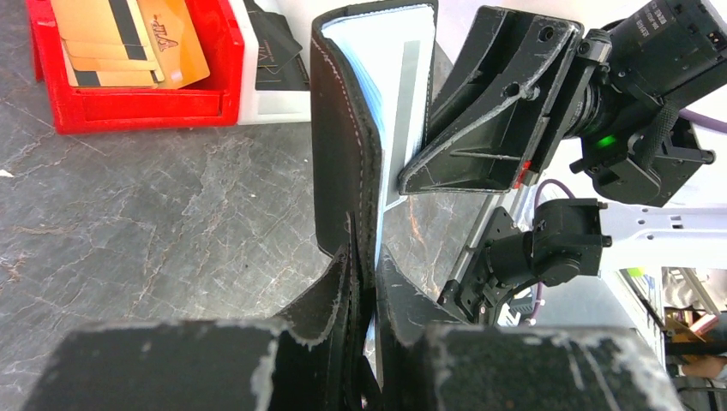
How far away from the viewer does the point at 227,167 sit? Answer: About 12.6 inches
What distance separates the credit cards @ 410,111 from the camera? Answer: About 7.2 inches
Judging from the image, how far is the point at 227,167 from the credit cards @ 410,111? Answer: About 7.9 inches
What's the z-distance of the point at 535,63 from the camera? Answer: About 7.7 inches
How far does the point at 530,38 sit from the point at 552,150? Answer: About 2.7 inches
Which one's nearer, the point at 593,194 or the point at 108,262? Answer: The point at 108,262
